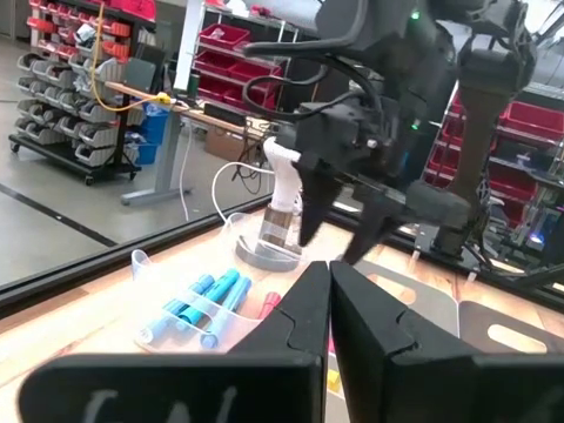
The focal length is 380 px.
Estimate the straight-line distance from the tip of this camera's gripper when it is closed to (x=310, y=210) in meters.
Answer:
0.244

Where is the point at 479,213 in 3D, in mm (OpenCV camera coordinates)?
(351, 3, 659)

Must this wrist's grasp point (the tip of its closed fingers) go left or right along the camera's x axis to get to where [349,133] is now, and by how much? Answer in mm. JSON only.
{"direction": "right", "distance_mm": 34}

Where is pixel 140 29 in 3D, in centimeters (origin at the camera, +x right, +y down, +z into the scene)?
(-100.0, -128.4, 272.3)

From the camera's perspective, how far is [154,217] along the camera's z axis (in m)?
2.739

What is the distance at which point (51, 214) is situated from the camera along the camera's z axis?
93.35 inches

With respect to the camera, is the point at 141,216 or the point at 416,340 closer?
the point at 416,340

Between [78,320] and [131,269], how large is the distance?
0.100 metres

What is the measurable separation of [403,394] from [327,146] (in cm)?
25.0

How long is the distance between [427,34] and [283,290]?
0.337 m

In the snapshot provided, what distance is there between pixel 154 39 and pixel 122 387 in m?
3.177

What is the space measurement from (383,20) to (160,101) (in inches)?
96.30

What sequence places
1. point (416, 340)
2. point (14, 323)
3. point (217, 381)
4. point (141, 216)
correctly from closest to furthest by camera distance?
point (217, 381) → point (416, 340) → point (14, 323) → point (141, 216)

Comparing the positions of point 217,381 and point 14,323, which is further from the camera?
point 14,323

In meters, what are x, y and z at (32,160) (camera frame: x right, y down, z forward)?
(-2.015, -0.412, 3.126)

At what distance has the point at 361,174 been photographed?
312 millimetres

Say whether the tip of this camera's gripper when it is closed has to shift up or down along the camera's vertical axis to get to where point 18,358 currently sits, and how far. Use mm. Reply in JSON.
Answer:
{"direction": "down", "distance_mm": 93}

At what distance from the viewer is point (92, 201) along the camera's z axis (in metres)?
2.721

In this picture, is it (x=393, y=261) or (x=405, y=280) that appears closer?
(x=405, y=280)

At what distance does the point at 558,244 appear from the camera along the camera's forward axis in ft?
10.768

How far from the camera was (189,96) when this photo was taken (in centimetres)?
280.9

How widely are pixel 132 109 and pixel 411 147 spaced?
10.533ft

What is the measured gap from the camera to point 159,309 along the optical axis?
0.321 meters

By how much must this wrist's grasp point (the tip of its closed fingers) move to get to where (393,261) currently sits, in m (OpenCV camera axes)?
(0.189, 0.071, 0.577)

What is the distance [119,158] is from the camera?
316.4 cm

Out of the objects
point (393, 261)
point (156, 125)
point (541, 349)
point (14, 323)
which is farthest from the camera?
point (156, 125)

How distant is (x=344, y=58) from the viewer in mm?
267
